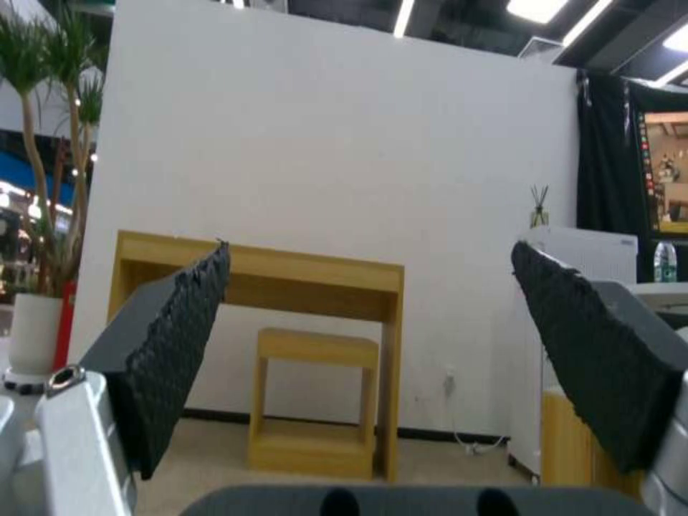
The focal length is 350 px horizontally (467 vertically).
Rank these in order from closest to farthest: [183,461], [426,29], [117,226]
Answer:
[183,461], [117,226], [426,29]

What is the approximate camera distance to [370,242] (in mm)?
2256

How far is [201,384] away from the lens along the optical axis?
2.073 meters

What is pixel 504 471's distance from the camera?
1814 mm

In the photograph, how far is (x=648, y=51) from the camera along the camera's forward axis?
4.830 meters

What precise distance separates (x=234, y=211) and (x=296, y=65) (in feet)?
2.697

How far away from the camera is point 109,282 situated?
2.092m

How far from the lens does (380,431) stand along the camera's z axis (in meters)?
1.664

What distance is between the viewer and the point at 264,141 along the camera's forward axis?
2.229 metres

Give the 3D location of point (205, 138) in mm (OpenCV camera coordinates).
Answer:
(-878, -561, 2194)

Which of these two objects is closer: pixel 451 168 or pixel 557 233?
pixel 557 233

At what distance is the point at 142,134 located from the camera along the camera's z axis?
2.163 m

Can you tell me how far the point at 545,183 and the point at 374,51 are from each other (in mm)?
1358

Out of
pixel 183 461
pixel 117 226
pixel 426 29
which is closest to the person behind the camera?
pixel 183 461

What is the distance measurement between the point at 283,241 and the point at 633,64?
5675 mm

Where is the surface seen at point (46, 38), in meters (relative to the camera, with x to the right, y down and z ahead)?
(-1.890, -1.043, 2.206)

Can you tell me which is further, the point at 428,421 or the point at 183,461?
the point at 428,421

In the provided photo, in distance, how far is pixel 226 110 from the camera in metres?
2.218

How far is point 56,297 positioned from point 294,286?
177.8 cm

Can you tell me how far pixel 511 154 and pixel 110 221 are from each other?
262.8 cm

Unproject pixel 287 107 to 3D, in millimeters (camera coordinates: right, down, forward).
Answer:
(-369, -730, 2259)

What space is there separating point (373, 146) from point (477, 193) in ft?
2.449
